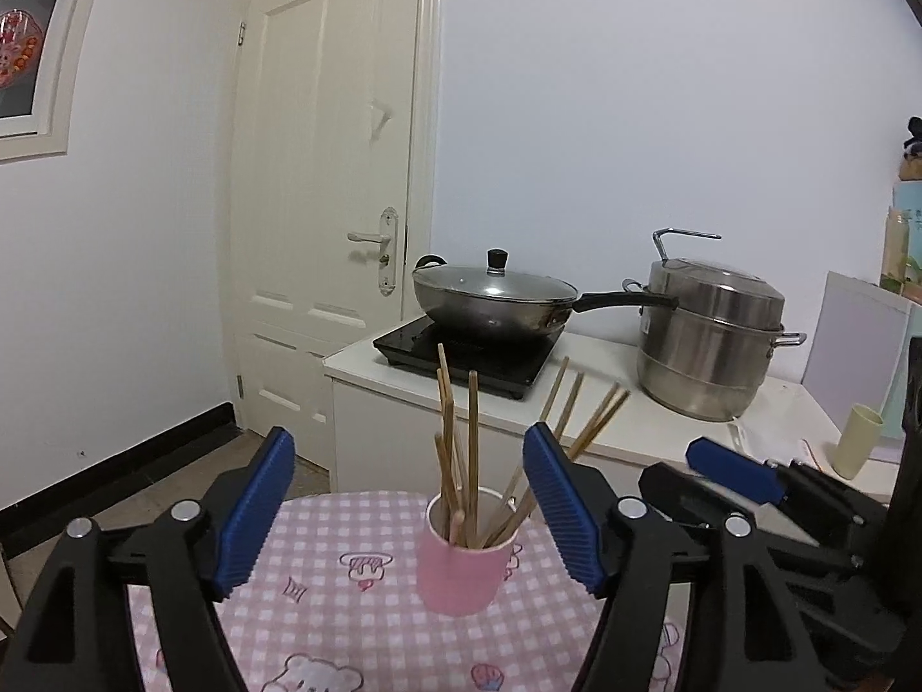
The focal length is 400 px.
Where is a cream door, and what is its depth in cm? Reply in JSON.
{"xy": [329, 214], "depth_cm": 121.2}
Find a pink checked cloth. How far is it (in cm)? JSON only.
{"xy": [355, 646], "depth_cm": 26.3}
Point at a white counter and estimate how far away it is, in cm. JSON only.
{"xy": [596, 377], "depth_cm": 68.0}
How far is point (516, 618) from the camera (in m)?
0.294
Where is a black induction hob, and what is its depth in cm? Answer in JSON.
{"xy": [465, 353], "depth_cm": 66.1}
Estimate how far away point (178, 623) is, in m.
0.046
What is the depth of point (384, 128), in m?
1.043
